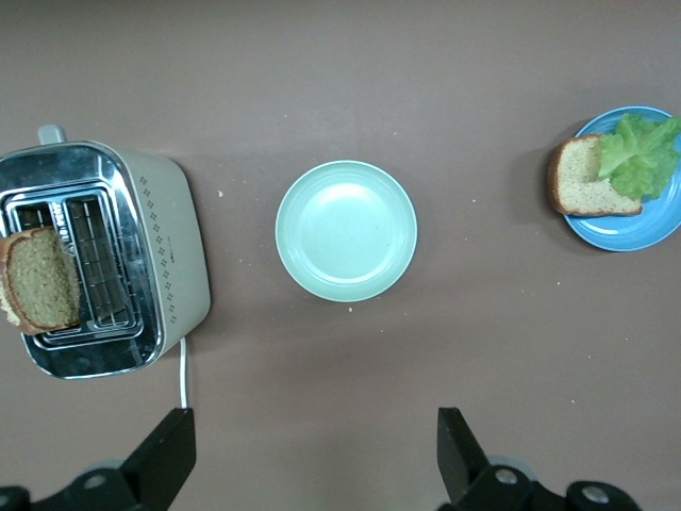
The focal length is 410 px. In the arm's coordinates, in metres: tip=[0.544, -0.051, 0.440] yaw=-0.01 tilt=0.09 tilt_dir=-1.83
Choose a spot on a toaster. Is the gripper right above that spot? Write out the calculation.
Toaster: at (119, 207)
Where the gripper would land: (343, 250)
Offset right in the image ≈ -0.223 m
Offset up in the image ≈ 0.076 m
Image right, in the arm's axes = (cos(yaw), sin(yaw)) = (cos(-0.01), sin(-0.01)) = (1.000, -0.010)
Image up, in the arm's axes = (-sin(yaw), cos(yaw)) = (0.010, 1.000)
Move = offset right × image right + offset up × image up = -0.223 × (1.000, -0.010) + 0.076 × (0.010, 1.000) = (-0.222, 0.078) m
Goal = tip + move = (0.544, -0.051) + (-0.222, 0.078) = (0.322, 0.027) m
Length of the move = √((-0.222)² + 0.078²) = 0.235 m
Lined up (within 0.02 m)? 0.235 ≥ 0.02, so no
